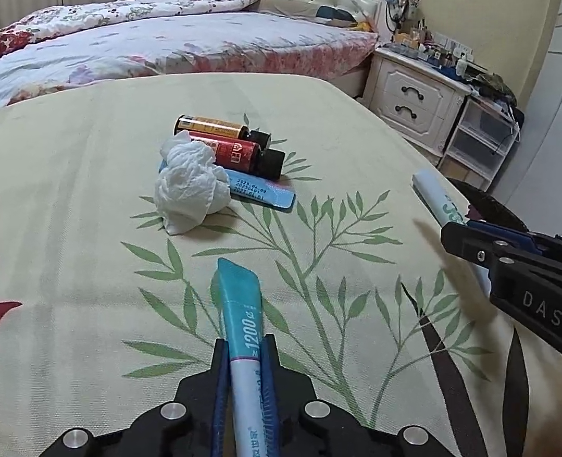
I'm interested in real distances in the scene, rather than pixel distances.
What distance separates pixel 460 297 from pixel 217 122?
203 mm

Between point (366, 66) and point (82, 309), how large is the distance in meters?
1.713

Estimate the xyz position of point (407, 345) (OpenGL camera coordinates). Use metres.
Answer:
(0.063, -0.055, -0.140)

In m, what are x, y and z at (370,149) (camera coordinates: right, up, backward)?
(0.083, 0.074, -0.283)

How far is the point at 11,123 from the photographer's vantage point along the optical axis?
0.810 feet

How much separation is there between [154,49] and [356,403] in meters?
0.689

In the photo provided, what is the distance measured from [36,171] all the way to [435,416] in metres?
0.301

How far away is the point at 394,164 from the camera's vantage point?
27.0cm

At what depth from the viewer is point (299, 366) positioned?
4.89 inches

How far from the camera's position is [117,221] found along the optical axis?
0.548 feet

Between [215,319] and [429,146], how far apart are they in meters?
1.755

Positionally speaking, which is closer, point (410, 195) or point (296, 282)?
point (296, 282)

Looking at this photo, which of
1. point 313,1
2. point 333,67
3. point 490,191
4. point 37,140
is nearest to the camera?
point 37,140

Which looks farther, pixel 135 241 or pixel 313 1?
pixel 313 1

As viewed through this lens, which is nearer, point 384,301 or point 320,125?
point 384,301

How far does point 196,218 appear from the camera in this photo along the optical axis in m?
0.165

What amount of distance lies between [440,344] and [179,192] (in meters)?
0.156

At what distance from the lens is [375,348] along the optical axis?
136mm

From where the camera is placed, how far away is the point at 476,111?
136.8 centimetres

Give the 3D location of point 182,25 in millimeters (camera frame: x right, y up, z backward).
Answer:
(-290, 670, -850)

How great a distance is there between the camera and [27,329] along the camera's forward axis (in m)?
0.106

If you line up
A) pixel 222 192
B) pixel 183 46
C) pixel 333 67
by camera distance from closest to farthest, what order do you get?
pixel 222 192
pixel 183 46
pixel 333 67

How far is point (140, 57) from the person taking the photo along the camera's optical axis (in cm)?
50.8
